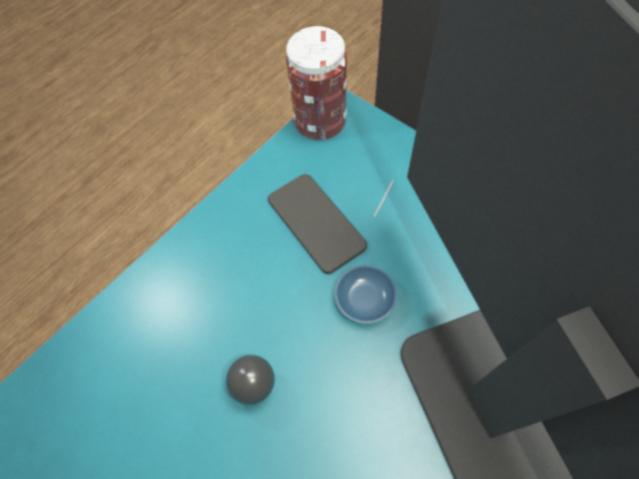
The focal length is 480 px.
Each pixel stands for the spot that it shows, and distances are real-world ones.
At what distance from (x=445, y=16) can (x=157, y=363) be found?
50.0 centimetres

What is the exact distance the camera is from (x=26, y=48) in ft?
7.112

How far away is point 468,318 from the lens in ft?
1.969

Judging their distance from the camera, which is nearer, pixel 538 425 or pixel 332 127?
pixel 538 425

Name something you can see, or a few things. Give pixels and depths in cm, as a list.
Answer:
- bowl (365,293): 62.8 cm
- jar (318,82): 63.7 cm
- phone (317,224): 67.4 cm
- ball (250,379): 53.4 cm

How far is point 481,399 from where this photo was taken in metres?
0.520

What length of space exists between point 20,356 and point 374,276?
138.4 cm

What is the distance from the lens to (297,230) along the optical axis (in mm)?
671

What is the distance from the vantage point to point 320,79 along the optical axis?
2.079 ft

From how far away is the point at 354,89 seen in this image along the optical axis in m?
1.963

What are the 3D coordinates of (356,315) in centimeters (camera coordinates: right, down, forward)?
(4.7, 9.7, 61.1)

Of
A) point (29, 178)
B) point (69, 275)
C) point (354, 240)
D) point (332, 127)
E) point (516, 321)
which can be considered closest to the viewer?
point (516, 321)

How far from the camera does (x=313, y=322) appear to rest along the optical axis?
618 millimetres

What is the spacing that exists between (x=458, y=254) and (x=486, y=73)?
21.7 cm

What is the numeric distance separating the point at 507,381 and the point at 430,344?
156 millimetres

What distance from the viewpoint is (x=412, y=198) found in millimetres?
695

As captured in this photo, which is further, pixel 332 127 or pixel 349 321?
pixel 332 127

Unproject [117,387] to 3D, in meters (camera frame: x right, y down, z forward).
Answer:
(-0.248, 0.182, 0.592)
